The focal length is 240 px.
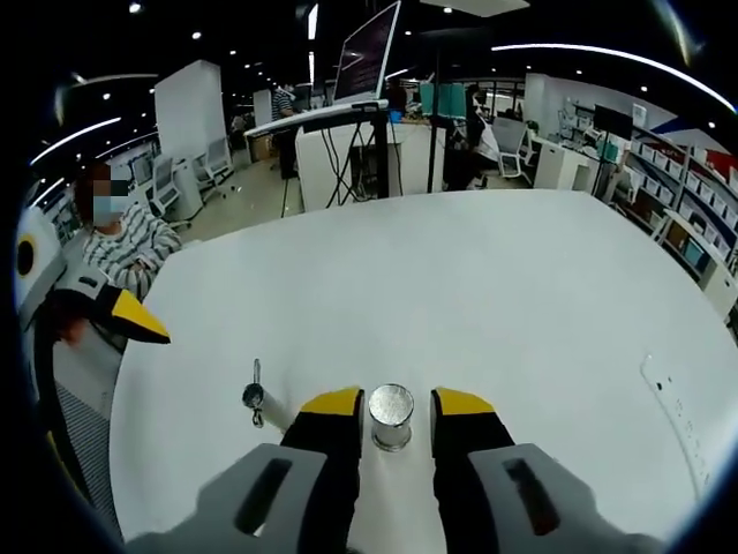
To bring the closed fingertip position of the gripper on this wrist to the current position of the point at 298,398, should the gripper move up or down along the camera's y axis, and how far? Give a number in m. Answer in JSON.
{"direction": "down", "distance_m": 0.024}

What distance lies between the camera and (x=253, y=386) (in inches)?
3.96

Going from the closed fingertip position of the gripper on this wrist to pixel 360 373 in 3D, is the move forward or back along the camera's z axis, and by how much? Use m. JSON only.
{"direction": "forward", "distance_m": 0.050}

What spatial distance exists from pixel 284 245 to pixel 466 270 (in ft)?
0.785

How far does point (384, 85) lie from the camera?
0.354 metres

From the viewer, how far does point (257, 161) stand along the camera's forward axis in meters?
4.000

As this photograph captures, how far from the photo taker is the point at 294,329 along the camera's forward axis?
0.207m

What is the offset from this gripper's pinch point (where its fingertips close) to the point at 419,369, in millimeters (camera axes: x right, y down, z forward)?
(23, 5, 51)

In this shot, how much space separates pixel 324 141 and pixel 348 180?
359mm

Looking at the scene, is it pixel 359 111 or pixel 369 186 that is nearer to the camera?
pixel 359 111

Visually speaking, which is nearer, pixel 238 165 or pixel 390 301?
pixel 390 301

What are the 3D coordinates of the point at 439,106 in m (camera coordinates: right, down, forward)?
(0.363, -1.134, 1.253)

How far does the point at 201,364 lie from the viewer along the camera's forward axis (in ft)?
0.560

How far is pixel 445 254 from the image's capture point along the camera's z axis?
29.1cm

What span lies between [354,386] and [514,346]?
13.9 centimetres

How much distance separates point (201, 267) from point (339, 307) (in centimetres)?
23.8

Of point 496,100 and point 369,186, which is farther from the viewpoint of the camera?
point 496,100

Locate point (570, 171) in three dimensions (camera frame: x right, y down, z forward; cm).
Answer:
(239.1, -142.3, 220.8)

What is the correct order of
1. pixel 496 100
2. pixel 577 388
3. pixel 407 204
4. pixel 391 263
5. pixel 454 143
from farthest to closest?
pixel 496 100
pixel 454 143
pixel 407 204
pixel 391 263
pixel 577 388

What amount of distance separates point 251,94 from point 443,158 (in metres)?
4.328

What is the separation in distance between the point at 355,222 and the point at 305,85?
14.104 feet

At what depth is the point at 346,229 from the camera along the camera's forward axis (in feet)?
1.122

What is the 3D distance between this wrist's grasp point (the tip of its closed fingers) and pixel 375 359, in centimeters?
6.0

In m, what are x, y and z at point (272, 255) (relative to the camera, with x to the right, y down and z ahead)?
(-0.146, -0.035, 0.297)

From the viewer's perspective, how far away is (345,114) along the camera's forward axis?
1.203ft

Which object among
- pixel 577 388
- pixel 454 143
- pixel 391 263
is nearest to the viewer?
pixel 577 388

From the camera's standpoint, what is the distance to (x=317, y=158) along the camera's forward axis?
1.581 meters
